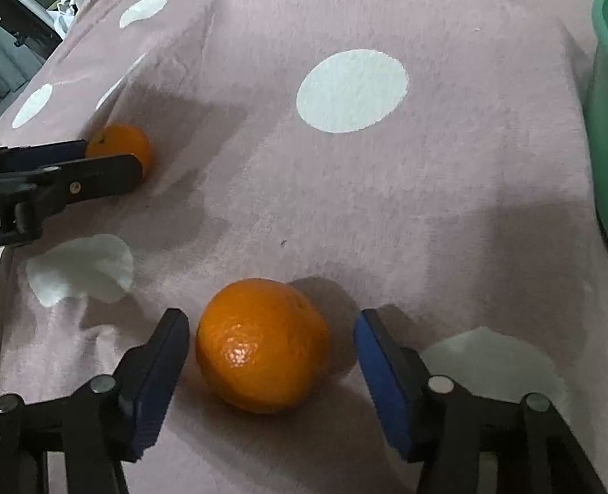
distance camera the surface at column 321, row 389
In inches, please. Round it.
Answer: From where the picture was taken, the surface at column 321, row 389 is about 5 in away.
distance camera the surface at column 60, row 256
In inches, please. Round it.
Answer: From where the picture was taken, the surface at column 60, row 256 is about 7 in away.
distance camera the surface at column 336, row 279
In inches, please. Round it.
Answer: From where the picture was taken, the surface at column 336, row 279 is about 6 in away.
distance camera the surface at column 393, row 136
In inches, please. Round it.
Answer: From where the picture was taken, the surface at column 393, row 136 is about 7 in away.
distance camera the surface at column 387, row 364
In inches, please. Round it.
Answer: From where the picture was taken, the surface at column 387, row 364 is about 3 in away.
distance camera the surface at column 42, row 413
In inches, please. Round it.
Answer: From where the picture was taken, the surface at column 42, row 413 is about 2 in away.
